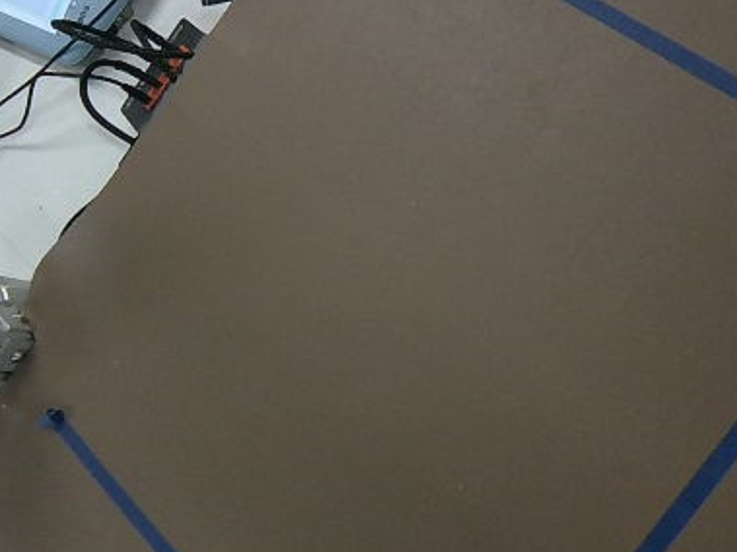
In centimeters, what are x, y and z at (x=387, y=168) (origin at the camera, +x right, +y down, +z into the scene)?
(1.1, -6.3, 52.2)

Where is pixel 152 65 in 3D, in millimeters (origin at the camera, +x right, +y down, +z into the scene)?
(-167, -163, 683)

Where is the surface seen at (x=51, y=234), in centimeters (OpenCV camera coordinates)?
(-26.8, -3.6, 75.8)

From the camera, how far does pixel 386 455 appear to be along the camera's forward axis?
49.8 centimetres

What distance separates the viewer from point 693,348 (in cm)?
44.1

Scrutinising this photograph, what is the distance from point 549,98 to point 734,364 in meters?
0.167

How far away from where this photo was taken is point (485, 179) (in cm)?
49.6

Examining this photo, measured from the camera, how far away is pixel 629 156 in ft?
1.529

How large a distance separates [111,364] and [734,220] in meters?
0.381

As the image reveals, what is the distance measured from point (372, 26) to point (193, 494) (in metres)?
0.301

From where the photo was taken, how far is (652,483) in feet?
1.447

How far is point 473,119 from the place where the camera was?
0.504m

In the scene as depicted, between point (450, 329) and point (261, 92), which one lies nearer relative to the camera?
point (450, 329)

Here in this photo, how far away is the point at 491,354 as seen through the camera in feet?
1.581

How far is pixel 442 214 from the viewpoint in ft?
1.655

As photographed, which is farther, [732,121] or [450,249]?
[450,249]

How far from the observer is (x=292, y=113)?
55.4 centimetres

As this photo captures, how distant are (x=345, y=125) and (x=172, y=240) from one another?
5.40 inches

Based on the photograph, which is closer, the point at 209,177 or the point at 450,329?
the point at 450,329

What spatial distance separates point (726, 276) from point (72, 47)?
553mm

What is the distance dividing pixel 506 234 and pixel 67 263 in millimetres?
305

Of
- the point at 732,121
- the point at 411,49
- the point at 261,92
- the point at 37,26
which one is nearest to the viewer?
the point at 732,121

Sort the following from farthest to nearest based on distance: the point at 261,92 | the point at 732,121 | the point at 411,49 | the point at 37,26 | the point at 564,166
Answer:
the point at 37,26
the point at 261,92
the point at 411,49
the point at 564,166
the point at 732,121
